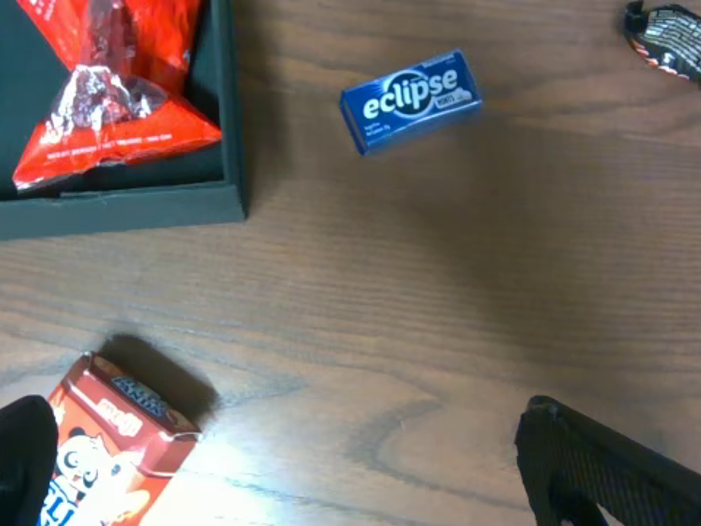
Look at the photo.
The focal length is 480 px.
What's the approach-axis offset to the red snack bag located at [119, 122] from the fingertips (cm)? Roughly is fine. Digits only.
18
Sideways distance, fingertips to the red snack bag located at [119, 122] (cm)? Roughly is fine. Digits only. Use signs: + is right.
-9
